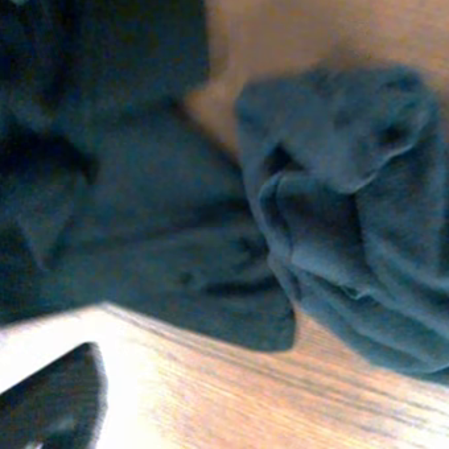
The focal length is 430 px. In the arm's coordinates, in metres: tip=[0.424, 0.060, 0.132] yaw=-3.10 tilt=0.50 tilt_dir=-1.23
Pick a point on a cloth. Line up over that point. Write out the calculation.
Cloth: at (431, 258)
Going straight down, the gripper lands at: (317, 292)
Offset right in the picture: about 0.045 m
Offset up in the picture: about 0.017 m
Picture right, in the arm's axes = (cos(yaw), sin(yaw)) = (cos(-3.10), sin(-3.10)) = (-0.999, -0.042)
Picture up, in the arm's axes = (-sin(yaw), cos(yaw)) = (0.042, -0.999)
Move = offset right * picture right + offset up * picture up = 0.045 * (-0.999, -0.042) + 0.017 * (0.042, -0.999) = (-0.044, -0.019) m
Goal = tip + move = (0.424, 0.060) + (-0.044, -0.019) = (0.380, 0.041) m
Length of the move = sqrt((-0.044)^2 + (-0.019)^2) = 0.048 m
Lined up to begin with (within 0.02 m)? 0.048 >= 0.02, so no
